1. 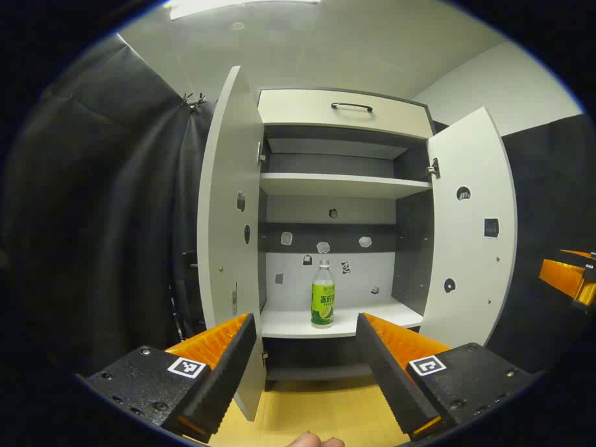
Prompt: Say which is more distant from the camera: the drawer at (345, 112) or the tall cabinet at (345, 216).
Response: The more distant is the tall cabinet.

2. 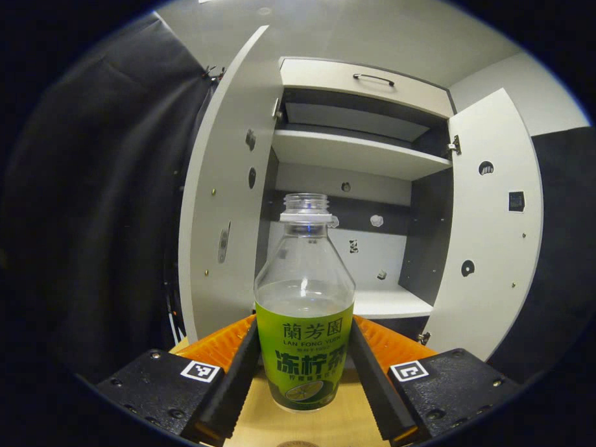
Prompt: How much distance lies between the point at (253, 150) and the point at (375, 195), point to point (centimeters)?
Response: They're about 48.0 cm apart.

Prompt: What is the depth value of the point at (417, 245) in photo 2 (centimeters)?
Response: The camera is 56.7 cm from the point at (417, 245) in photo 2.

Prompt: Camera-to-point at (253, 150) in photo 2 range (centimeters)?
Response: The depth is 31.9 cm.

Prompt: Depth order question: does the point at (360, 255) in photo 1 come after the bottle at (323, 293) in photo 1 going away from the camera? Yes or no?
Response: Yes.

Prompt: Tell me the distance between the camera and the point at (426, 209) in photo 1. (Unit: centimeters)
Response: Maybe 51.2 cm.

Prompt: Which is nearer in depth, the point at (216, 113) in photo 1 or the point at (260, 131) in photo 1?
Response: The point at (216, 113) in photo 1 is closer to the camera.

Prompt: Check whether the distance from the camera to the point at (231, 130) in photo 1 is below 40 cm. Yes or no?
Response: Yes.

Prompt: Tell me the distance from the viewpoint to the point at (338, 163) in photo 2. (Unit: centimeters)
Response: 61.4 cm from the camera.

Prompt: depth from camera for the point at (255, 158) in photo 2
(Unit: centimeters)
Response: About 33.7 cm from the camera.

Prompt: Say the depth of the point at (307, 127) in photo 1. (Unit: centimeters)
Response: I'd say 48.2 cm.

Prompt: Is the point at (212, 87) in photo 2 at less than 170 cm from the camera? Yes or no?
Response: Yes.

